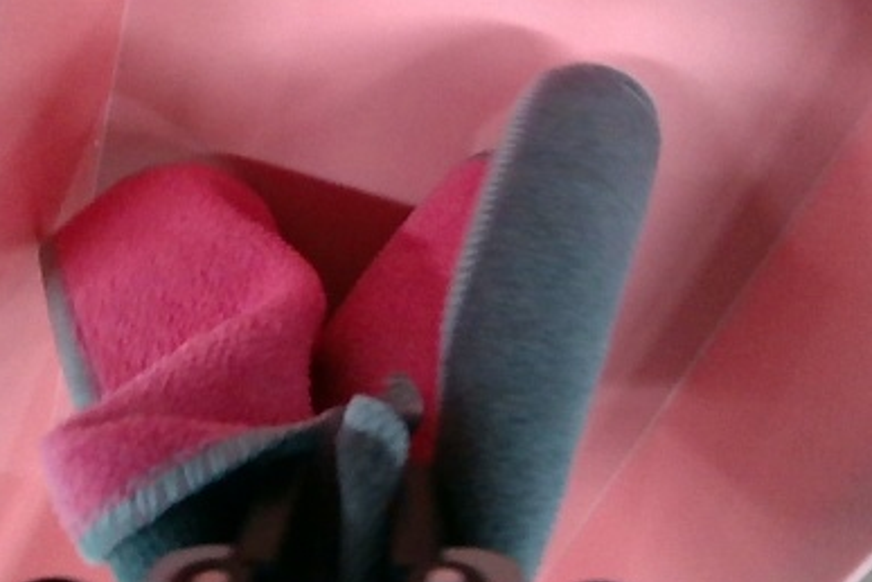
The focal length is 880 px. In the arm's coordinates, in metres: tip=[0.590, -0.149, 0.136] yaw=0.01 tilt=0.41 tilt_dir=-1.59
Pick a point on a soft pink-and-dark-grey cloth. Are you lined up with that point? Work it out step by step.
Soft pink-and-dark-grey cloth: at (363, 357)
Where the gripper would land: (356, 517)
Offset right in the picture ~ -0.002 m
Offset up in the picture ~ -0.007 m, after correcting for the viewing angle (in raw pixels, the point is above the landing spot)
Picture right, in the arm's axes = (cos(yaw), sin(yaw)) = (cos(0.01), sin(0.01)) = (1.000, 0.010)
Picture up, in the arm's axes = (-sin(yaw), cos(yaw)) = (-0.010, 1.000)
Move = offset right * picture right + offset up * picture up = -0.002 * (1.000, 0.010) + (-0.007) * (-0.010, 1.000) = (-0.002, -0.007) m
New position = tip + move = (0.590, -0.149) + (-0.002, -0.007) = (0.588, -0.156) m
Length of the move = sqrt((-0.002)**2 + (-0.007)**2) = 0.007 m
Lined up (within 0.02 m)? 0.007 < 0.02, so yes
